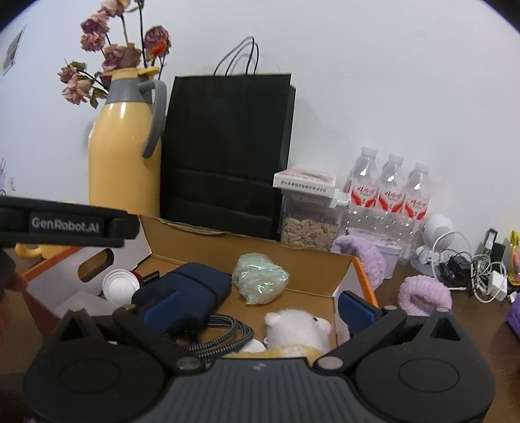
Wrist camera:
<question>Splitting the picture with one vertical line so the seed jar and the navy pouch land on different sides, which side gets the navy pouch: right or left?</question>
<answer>left</answer>
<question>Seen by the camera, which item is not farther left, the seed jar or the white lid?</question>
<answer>the seed jar</answer>
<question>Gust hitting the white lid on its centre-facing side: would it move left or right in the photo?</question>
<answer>left</answer>
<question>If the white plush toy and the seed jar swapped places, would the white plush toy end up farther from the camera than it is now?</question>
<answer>yes</answer>
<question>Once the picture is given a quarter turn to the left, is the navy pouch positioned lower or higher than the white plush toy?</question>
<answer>lower</answer>
